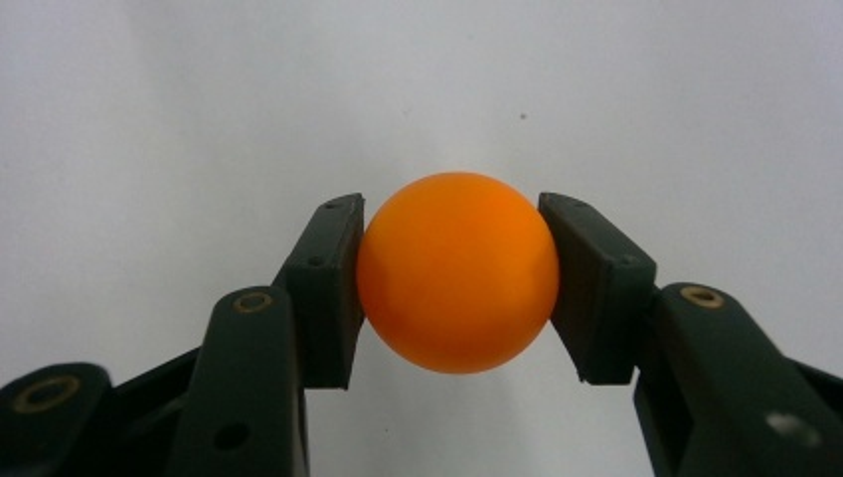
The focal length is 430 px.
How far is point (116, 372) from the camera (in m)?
0.192
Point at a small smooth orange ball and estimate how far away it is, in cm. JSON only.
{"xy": [458, 263], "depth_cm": 8.4}
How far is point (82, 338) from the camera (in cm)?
19.3
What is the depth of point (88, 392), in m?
0.055
